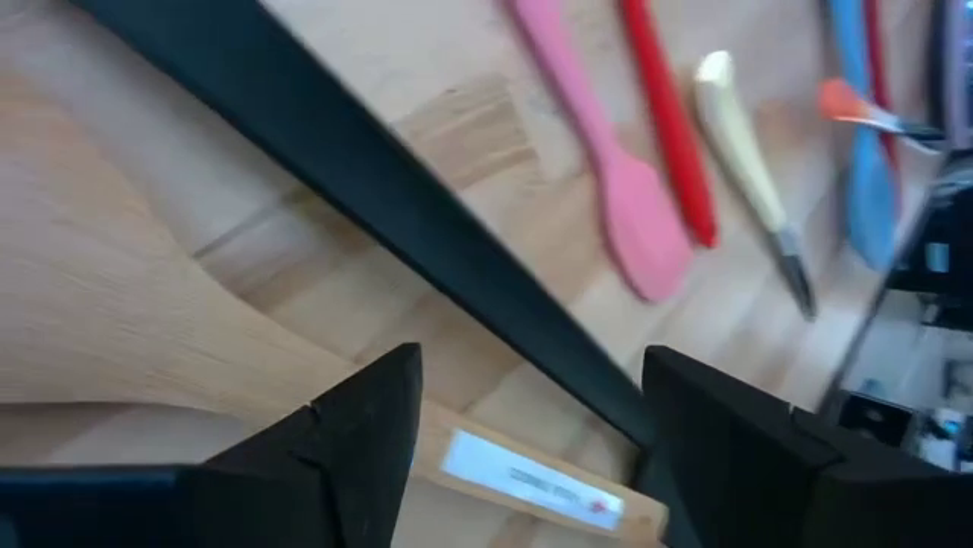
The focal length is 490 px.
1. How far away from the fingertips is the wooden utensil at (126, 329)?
8.2 centimeters
